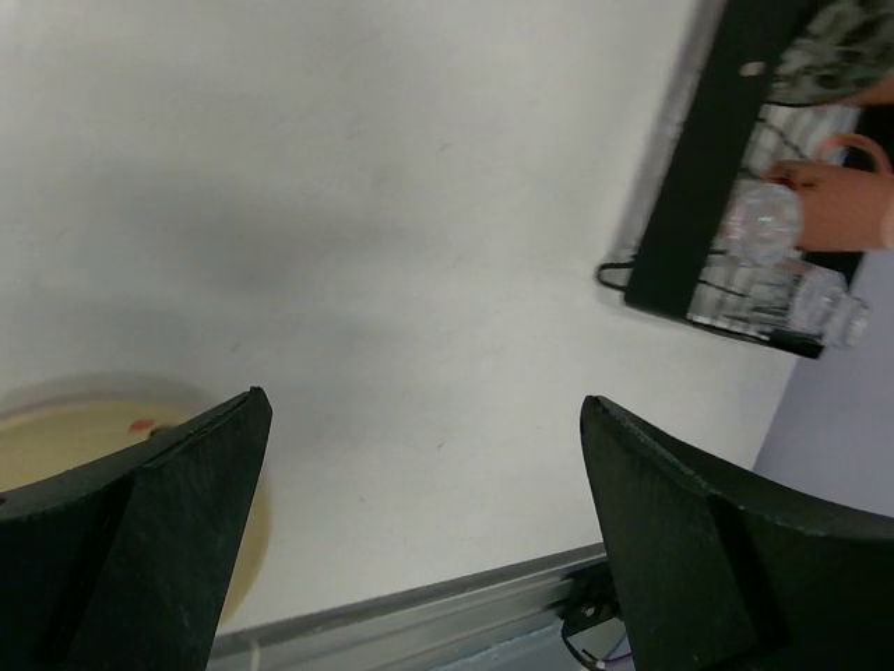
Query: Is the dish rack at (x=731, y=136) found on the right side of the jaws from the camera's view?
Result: Yes
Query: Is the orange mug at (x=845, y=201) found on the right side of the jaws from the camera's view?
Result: Yes
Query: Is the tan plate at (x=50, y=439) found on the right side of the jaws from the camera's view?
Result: No
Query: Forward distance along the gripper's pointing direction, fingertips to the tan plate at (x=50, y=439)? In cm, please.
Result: 1.9 centimeters
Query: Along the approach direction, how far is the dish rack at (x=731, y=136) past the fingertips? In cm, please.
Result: 21.6 centimeters
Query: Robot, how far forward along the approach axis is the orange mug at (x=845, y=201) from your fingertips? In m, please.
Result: 0.239 meters
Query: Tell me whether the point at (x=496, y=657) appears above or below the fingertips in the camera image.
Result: Below
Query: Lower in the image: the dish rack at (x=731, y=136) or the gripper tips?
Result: The gripper tips
